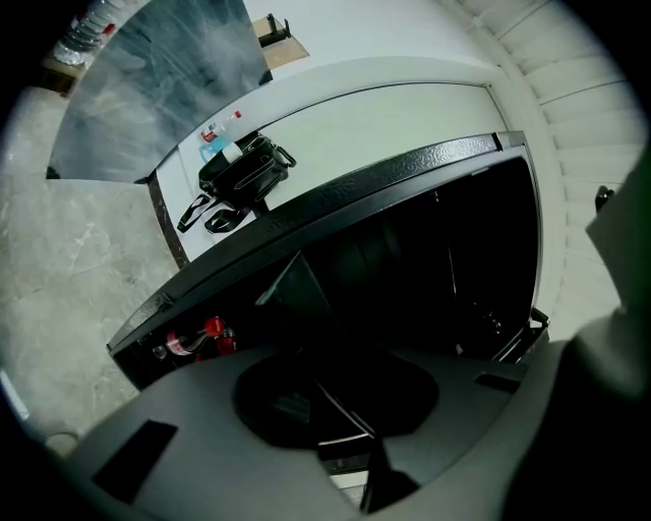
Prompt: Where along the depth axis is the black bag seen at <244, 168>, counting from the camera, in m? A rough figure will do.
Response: around 0.47 m

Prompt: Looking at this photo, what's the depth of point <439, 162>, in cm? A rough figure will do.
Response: around 10 cm

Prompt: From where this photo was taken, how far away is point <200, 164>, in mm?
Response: around 502 mm

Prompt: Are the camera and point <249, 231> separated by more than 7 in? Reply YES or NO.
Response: NO

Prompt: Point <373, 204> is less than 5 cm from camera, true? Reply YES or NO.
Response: NO

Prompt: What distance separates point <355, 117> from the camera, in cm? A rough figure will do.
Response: around 64 cm

